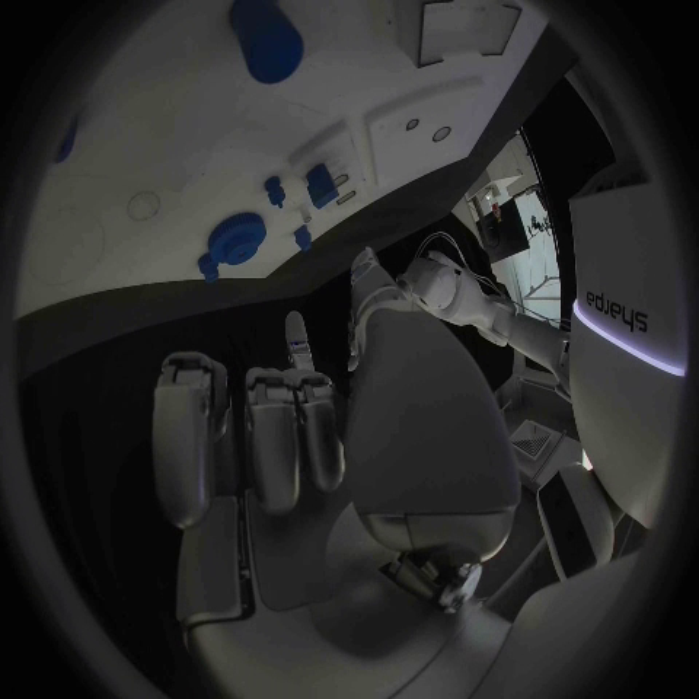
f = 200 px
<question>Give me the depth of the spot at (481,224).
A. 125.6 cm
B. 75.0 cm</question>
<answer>A</answer>
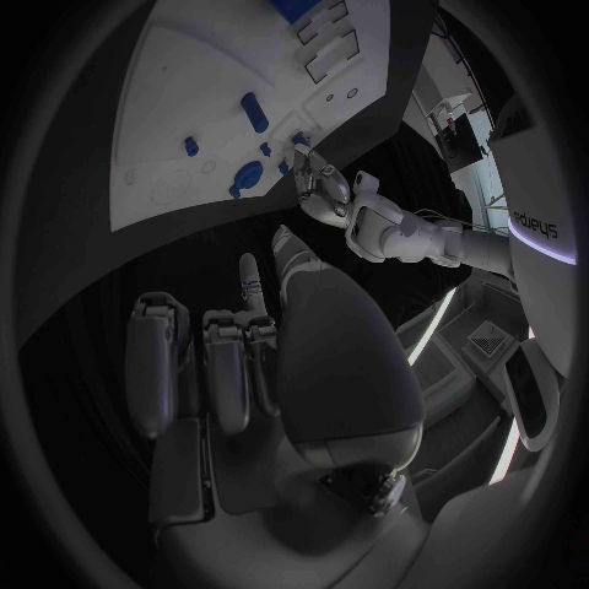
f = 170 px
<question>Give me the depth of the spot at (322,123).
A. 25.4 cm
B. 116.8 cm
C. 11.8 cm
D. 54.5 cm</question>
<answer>A</answer>
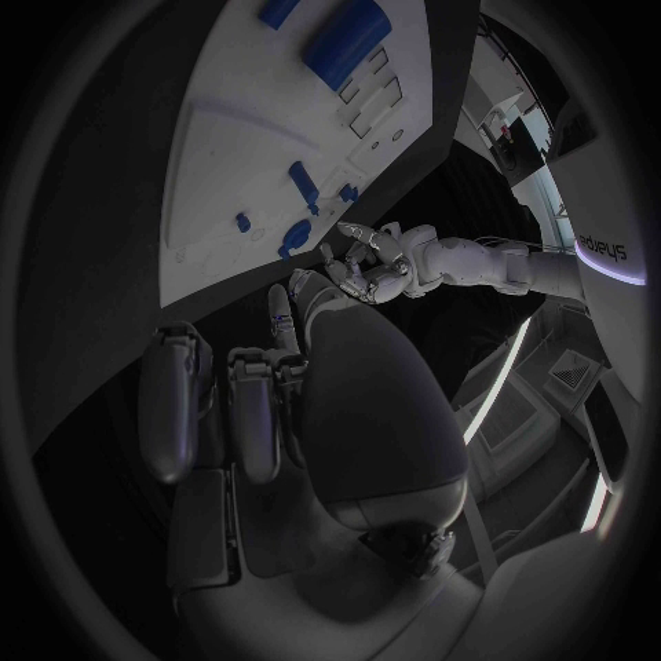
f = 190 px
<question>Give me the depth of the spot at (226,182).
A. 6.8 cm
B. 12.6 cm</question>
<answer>B</answer>
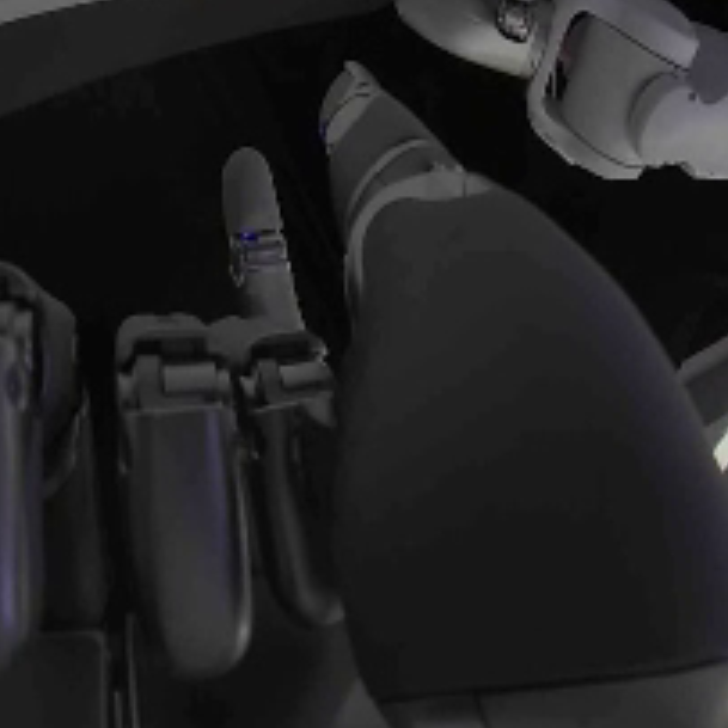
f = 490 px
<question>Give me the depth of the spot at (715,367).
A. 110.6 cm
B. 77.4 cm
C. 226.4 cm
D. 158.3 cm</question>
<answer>C</answer>
